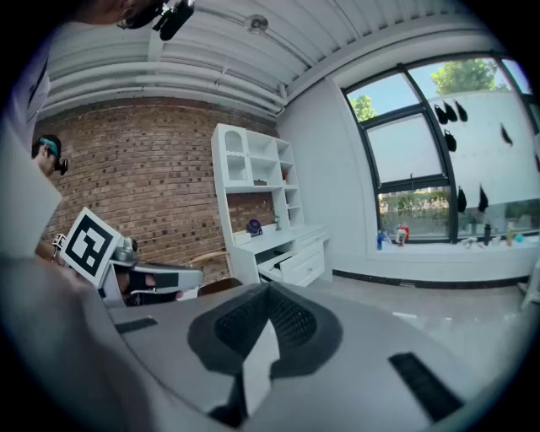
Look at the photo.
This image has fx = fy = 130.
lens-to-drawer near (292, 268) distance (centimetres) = 62.1
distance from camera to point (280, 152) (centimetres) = 172.4
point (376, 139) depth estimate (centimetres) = 113.6
